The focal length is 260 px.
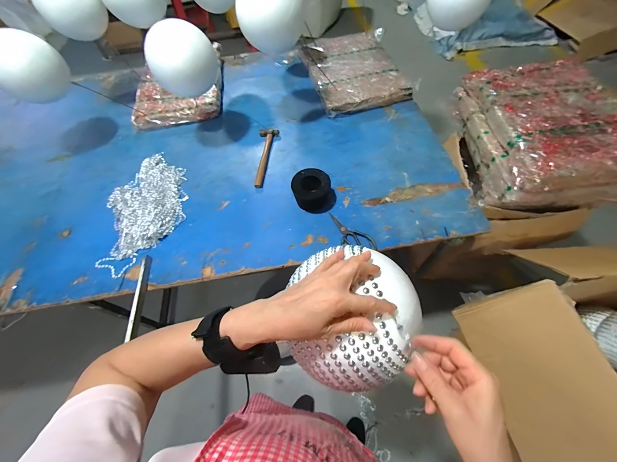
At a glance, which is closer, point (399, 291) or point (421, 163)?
point (399, 291)

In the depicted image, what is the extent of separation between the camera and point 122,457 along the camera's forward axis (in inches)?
8.43

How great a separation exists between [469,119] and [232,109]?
0.940 metres

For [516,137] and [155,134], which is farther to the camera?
[155,134]

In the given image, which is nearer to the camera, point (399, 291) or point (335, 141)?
point (399, 291)

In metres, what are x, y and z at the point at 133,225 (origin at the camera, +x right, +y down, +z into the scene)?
(-0.560, -0.019, 0.843)

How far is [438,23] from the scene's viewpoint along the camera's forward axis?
3.093 ft

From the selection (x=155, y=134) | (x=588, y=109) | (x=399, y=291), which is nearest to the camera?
(x=399, y=291)

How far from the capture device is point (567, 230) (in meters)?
0.859

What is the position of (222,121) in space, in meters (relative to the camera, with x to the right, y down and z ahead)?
(-0.360, -0.461, 1.104)

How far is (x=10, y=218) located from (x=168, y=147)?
607mm

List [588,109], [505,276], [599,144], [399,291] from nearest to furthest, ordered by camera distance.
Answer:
[399,291], [599,144], [588,109], [505,276]

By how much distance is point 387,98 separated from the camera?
41.38 inches

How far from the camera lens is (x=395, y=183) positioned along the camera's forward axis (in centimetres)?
87.0

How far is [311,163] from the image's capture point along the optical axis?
3.062 ft

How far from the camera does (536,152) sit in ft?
2.356

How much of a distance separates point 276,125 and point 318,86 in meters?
0.254

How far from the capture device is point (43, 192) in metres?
1.022

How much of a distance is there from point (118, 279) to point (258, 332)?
712 mm

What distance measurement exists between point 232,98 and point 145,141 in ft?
1.387

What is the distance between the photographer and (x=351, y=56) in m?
1.218

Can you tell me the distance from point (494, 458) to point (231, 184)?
0.893 m

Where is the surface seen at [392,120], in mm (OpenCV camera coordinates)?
(332, -436, 1034)
